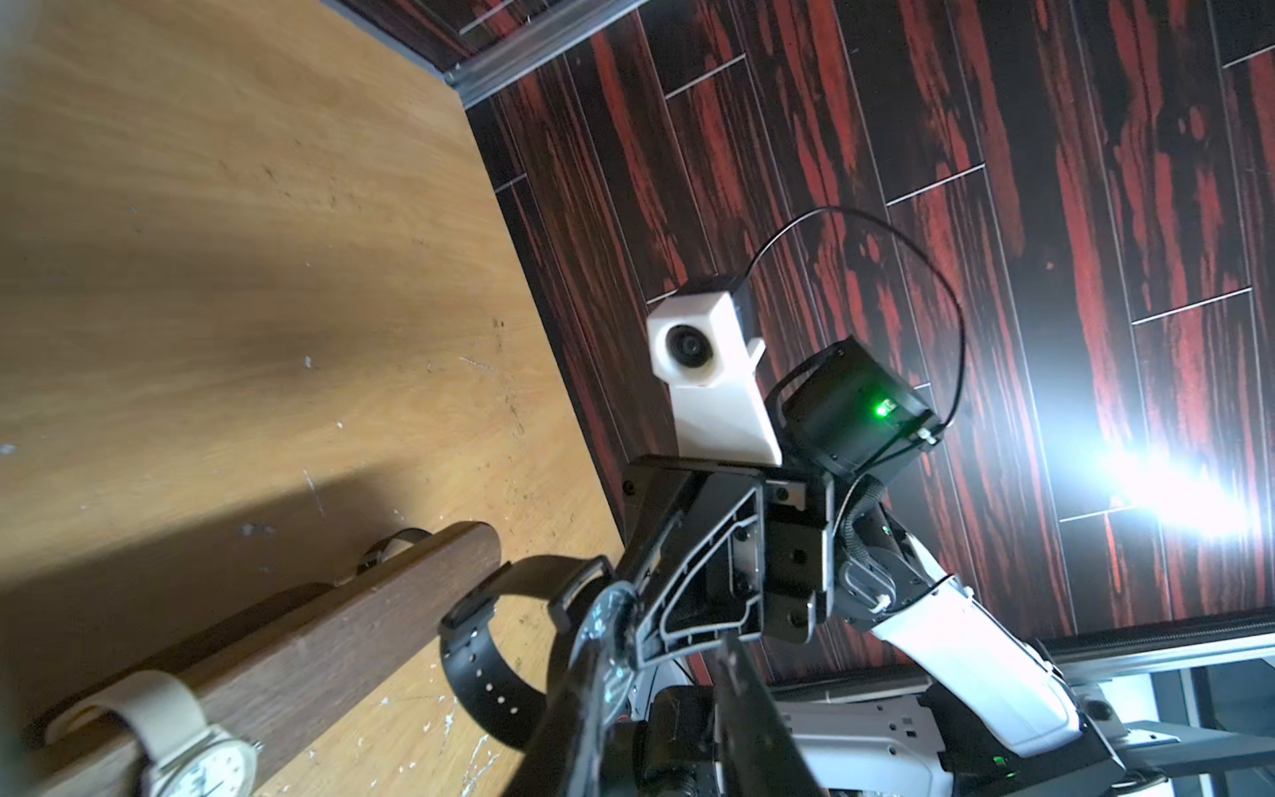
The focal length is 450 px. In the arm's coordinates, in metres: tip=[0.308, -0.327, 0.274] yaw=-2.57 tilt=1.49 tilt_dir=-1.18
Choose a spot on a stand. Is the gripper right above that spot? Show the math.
Stand: at (331, 640)
Where the gripper would land: (151, 772)
Error right in the image ~ 0.033 m
Error up in the image ~ 0.054 m
Image right, in the arm's axes = (cos(yaw), sin(yaw)) = (cos(-2.57), sin(-2.57)) = (-0.841, -0.541)
Image up, in the arm's axes = (-sin(yaw), cos(yaw)) = (0.541, -0.841)
Move = error right * image right + error up * image up = 0.033 * (-0.841, -0.541) + 0.054 * (0.541, -0.841) = (0.001, -0.063) m
New position = tip + move = (0.308, -0.327) + (0.001, -0.063) = (0.309, -0.390) m
Length of the move = sqrt(0.001**2 + (-0.063)**2) = 0.063 m
Lined up (within 0.02 m)? 0.063 >= 0.02, so no
